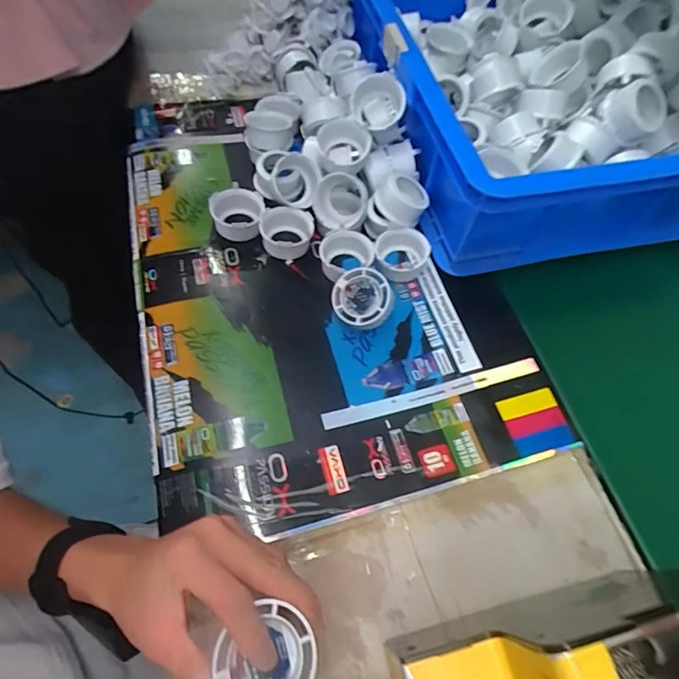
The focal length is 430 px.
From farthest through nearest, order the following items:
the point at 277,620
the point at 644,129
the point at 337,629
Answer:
the point at 644,129 > the point at 337,629 > the point at 277,620

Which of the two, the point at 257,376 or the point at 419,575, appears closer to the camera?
the point at 419,575

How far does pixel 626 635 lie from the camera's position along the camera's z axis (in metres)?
0.19

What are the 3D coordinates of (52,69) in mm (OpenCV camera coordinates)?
(-263, -248, 396)

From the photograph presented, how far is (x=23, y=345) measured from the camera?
1.22 metres

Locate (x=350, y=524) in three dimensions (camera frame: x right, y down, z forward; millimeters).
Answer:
(8, 143, 334)

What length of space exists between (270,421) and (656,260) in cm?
55.6

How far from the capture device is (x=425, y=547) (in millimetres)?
328

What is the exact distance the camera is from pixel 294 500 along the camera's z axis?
1.109ft

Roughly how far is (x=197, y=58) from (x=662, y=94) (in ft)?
1.84

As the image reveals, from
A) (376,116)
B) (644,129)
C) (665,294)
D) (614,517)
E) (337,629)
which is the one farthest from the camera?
(665,294)

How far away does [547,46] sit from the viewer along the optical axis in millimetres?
484

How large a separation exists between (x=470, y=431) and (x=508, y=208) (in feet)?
0.64

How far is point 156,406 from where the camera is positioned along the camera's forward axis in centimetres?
36.4

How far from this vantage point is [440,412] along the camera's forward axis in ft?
1.26

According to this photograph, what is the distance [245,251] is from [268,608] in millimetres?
331

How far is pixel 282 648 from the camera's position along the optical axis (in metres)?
0.23

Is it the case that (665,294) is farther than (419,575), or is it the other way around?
(665,294)

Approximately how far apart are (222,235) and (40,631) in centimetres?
39.3

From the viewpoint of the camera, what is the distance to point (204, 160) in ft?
1.71

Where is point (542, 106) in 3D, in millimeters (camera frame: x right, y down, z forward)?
(203, -233, 431)

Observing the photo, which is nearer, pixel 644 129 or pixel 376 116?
pixel 644 129

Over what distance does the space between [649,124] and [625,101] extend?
0.03 m
